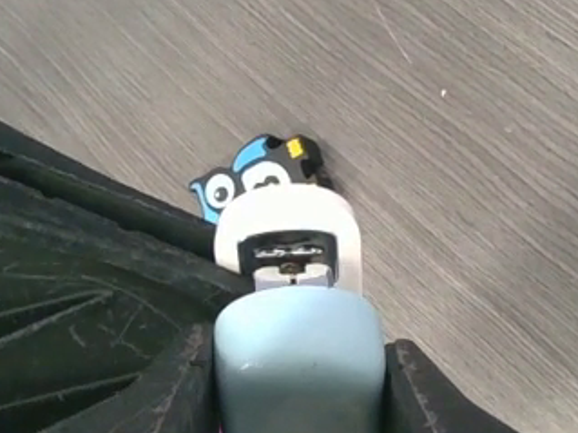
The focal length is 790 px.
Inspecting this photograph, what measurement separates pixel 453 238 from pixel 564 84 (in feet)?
0.28

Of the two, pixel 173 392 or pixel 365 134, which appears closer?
pixel 173 392

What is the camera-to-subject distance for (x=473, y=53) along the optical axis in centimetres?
37.1

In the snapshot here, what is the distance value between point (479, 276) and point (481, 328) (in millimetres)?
24

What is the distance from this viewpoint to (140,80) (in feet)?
1.51

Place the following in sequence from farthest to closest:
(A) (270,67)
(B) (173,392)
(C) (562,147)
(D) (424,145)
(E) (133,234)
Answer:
(A) (270,67) → (D) (424,145) → (C) (562,147) → (E) (133,234) → (B) (173,392)

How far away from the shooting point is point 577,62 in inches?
13.73

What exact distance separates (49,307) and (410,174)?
0.834 feet

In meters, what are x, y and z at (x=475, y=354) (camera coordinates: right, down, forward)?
(0.086, 0.064, 0.356)

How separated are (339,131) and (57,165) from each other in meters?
0.25

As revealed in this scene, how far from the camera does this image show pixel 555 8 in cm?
35.6

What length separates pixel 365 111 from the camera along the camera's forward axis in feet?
1.29

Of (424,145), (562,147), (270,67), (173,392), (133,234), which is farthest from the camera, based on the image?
(270,67)

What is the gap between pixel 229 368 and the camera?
0.13 m

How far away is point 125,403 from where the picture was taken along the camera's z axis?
0.10 meters

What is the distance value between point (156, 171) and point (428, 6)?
0.569 ft

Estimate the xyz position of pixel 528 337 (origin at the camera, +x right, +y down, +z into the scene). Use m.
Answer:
(0.108, 0.055, 0.346)

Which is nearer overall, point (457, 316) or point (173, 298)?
point (173, 298)

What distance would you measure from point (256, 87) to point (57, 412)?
28.8cm

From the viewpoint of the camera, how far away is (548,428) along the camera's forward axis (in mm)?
337

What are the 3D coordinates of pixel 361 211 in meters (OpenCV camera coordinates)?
(0.037, -0.002, 0.389)

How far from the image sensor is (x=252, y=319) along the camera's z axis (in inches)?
5.06

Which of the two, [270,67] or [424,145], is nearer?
[424,145]
